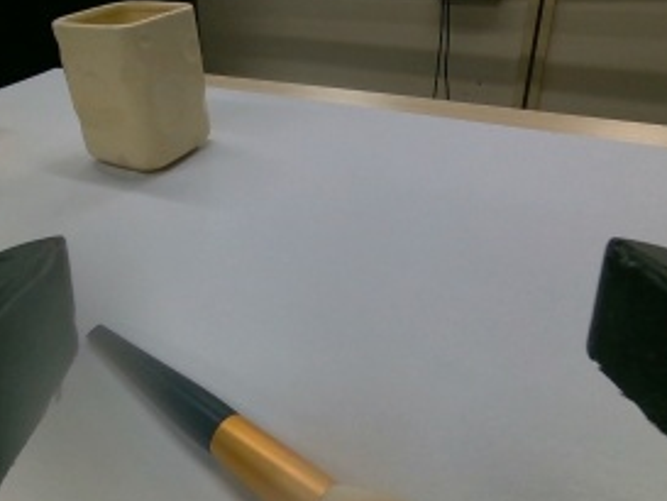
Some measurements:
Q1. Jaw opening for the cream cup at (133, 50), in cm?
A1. About 9.5 cm.

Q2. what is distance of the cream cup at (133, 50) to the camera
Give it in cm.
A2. About 34.7 cm.

